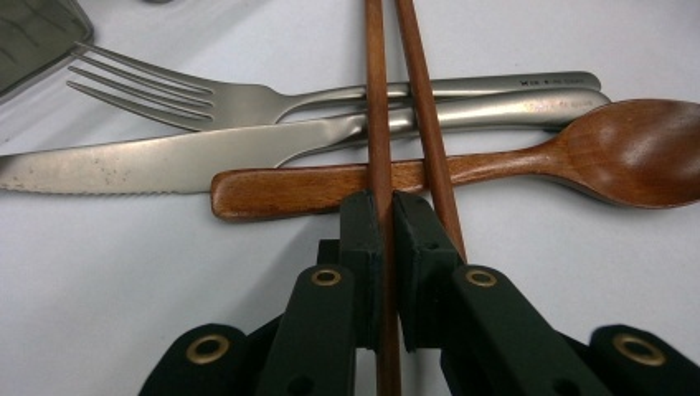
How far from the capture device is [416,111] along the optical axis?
0.367ft

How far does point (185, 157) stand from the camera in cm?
11.8

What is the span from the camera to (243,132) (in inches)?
4.82

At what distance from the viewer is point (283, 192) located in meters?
0.113

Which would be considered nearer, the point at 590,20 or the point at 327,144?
the point at 327,144

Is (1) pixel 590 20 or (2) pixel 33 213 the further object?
(1) pixel 590 20

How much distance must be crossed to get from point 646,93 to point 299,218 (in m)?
0.158

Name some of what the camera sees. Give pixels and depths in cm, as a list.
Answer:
- knife (151, 165): 11.6 cm

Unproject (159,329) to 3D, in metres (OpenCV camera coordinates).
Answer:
(-0.053, 0.037, 0.100)

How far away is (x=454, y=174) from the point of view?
4.62 inches

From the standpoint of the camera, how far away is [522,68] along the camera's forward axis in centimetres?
15.3

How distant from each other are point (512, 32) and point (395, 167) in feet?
0.357

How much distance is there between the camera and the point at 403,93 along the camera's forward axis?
0.429 ft

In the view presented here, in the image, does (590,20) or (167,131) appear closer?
(167,131)

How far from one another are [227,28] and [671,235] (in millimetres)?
186

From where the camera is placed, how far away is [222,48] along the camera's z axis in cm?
14.4

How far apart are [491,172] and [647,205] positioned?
0.180 feet

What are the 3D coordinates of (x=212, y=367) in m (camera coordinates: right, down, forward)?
(-0.020, 0.024, 0.052)
